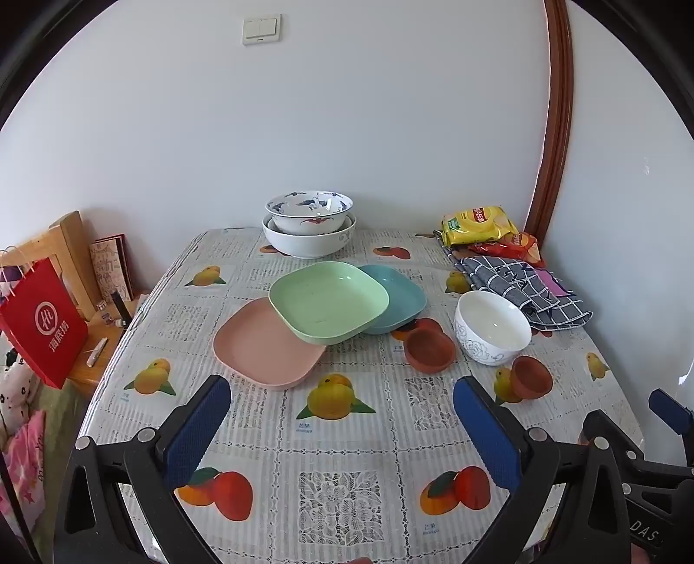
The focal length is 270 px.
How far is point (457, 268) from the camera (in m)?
0.533
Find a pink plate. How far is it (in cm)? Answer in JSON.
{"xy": [254, 343], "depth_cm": 34.3}
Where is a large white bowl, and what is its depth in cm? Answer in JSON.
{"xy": [297, 245], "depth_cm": 48.0}
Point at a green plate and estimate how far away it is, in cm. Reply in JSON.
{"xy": [328, 302], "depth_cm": 38.1}
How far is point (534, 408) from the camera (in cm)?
27.4
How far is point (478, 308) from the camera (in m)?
0.377
